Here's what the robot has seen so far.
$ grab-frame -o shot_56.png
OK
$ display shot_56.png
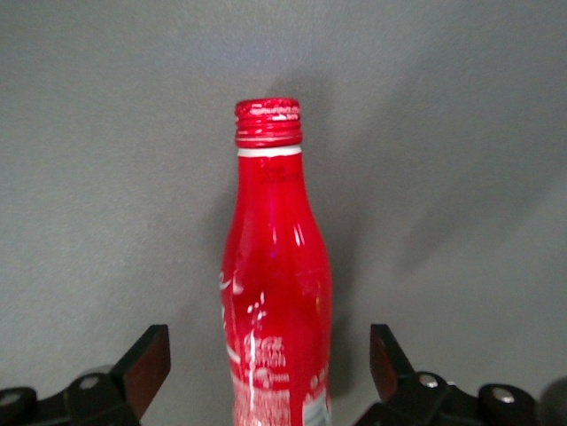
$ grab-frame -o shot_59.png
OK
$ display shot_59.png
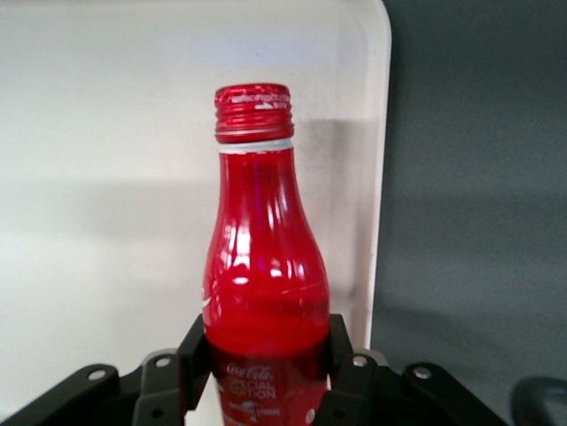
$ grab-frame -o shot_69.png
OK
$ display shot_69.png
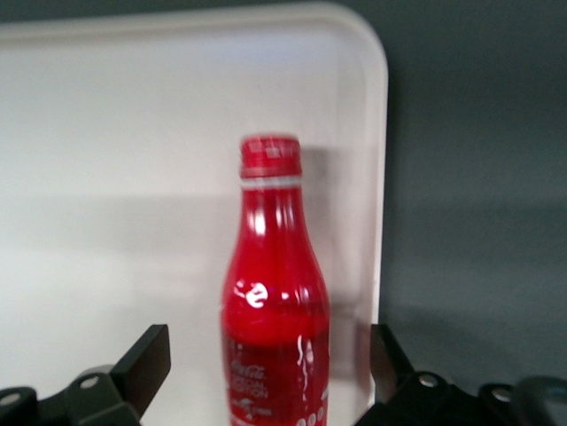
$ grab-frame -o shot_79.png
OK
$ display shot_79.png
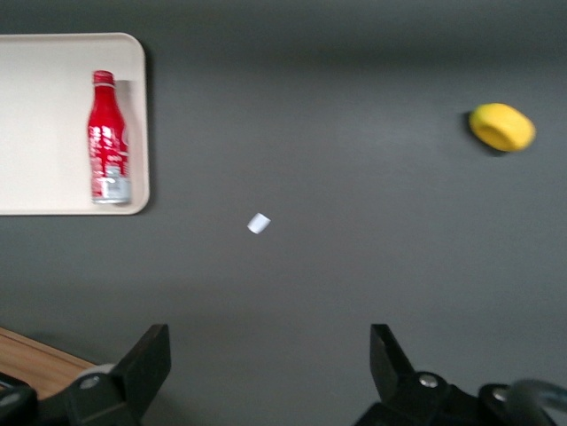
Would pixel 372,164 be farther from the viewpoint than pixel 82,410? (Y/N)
Y
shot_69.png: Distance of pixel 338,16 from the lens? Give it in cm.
18.4
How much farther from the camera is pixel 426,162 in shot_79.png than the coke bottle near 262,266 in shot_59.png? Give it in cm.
39.6
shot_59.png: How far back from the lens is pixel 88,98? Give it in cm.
20.2
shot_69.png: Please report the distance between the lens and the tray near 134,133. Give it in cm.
21.2
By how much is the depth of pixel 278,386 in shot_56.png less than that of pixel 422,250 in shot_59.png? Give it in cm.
5.5
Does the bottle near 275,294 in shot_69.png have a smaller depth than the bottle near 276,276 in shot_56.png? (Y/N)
N
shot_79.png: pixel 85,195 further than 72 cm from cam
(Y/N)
N
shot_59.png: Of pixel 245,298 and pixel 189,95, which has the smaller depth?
pixel 245,298
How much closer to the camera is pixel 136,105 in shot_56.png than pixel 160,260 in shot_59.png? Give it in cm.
5.6
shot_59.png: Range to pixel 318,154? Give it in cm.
18.6
